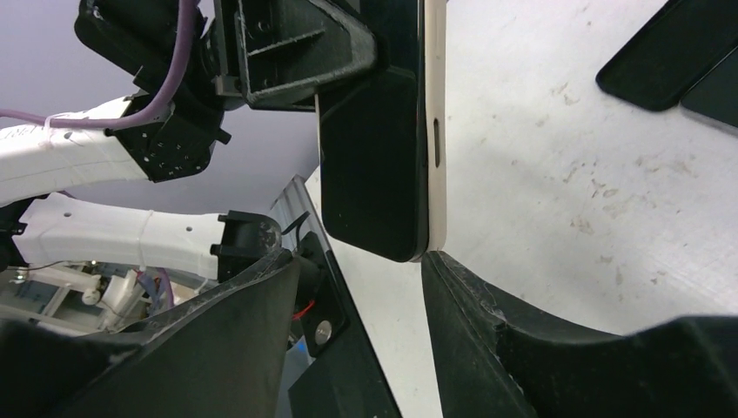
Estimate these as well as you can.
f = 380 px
Operator: Q: how far are the fingertips from the phone at pixel (383, 113) (mm)?
Robot: 60
